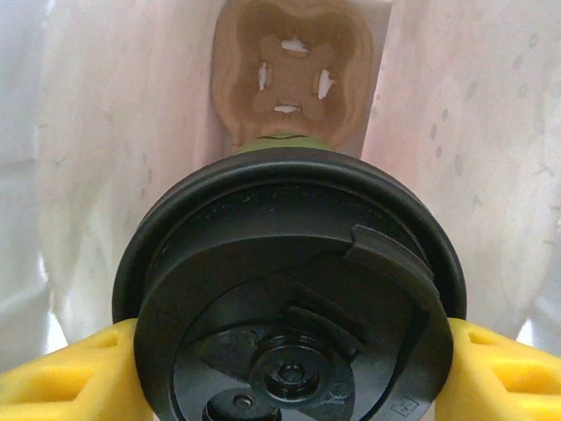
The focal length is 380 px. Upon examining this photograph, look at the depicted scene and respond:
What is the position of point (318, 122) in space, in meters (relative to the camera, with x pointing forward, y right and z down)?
(0.306, 0.031, -0.071)

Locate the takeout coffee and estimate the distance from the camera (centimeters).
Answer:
[288,301], 7.4 centimeters

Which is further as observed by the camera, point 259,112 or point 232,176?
point 259,112

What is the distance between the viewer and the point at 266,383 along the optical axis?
0.078 m

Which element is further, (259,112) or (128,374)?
(259,112)

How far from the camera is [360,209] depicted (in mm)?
81

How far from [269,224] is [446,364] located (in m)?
0.049

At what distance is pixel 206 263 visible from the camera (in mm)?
72

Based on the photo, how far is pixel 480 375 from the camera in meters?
0.068

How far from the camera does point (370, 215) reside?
0.081 m

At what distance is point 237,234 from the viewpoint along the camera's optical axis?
7.1 centimetres

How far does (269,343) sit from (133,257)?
1.51 inches

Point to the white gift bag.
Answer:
(122, 117)

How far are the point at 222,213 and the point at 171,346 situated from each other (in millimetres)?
29

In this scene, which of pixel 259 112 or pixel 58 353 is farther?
pixel 259 112

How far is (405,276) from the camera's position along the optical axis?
2.79 inches

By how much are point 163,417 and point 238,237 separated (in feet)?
0.163

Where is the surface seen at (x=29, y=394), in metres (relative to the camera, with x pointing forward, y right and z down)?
(0.069, -0.045, 0.033)

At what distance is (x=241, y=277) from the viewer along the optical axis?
2.85 inches

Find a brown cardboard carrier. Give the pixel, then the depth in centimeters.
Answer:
(294, 63), 29.8 centimeters
